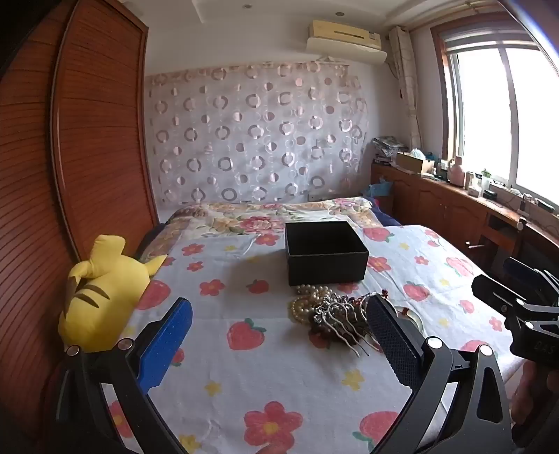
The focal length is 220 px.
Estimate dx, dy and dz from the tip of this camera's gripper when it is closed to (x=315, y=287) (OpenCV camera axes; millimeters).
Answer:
(55, 41, 185)

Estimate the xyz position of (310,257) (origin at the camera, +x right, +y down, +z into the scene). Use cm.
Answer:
(4.6, 2.9, 31.4)

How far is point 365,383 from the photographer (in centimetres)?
17.9

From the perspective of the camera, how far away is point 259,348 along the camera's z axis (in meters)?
0.235

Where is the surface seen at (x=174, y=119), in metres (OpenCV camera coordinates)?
(-1.059, -1.191, 1.739)

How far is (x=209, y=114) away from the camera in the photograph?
1784 mm

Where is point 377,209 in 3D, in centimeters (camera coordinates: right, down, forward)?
(69.9, -20.1, 141.0)

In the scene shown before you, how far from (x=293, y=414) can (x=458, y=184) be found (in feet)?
6.260

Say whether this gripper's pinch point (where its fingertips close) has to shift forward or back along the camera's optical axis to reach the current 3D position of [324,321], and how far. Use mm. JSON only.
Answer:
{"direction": "forward", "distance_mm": 114}

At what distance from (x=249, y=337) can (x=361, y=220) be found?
1.152m

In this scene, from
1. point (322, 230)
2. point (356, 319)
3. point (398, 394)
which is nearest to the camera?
point (398, 394)

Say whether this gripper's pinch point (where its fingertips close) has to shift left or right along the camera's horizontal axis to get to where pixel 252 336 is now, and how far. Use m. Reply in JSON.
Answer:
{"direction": "left", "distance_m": 0.034}

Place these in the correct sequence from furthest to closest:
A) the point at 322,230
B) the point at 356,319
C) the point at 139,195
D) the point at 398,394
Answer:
the point at 139,195 > the point at 322,230 > the point at 356,319 > the point at 398,394

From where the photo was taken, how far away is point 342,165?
7.062ft

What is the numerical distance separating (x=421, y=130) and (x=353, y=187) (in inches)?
41.29

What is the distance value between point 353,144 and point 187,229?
1.882 meters

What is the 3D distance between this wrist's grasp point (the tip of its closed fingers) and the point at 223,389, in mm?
150

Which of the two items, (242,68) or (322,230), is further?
(242,68)

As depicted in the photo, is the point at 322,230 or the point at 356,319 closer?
the point at 356,319

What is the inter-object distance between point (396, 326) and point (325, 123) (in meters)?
2.274

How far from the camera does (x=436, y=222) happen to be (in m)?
1.348

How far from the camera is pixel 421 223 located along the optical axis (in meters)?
1.521

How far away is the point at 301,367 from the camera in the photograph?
0.208 metres

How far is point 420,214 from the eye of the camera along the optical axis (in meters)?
1.531

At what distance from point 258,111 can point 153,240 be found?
1.574 meters

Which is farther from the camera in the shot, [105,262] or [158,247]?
[158,247]

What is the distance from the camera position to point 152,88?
153.2 cm
